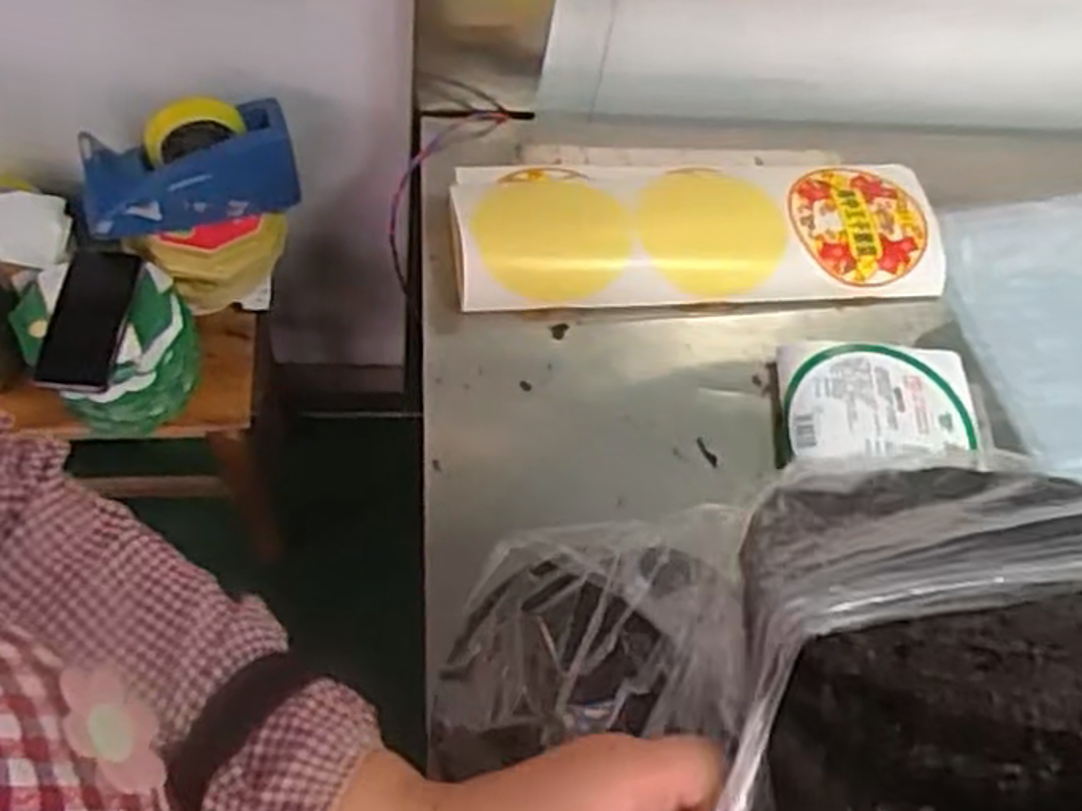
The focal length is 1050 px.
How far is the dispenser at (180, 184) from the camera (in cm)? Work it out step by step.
Edges: (79, 198), (295, 155)
True span ≈ 22.5 cm
Span in the image = √((295 − 79)² + (198 − 155)²) = 220 px
Distance from the camera = focal length × true span / span in the image = 1050 × 22.5 / 220 = 107.4 cm
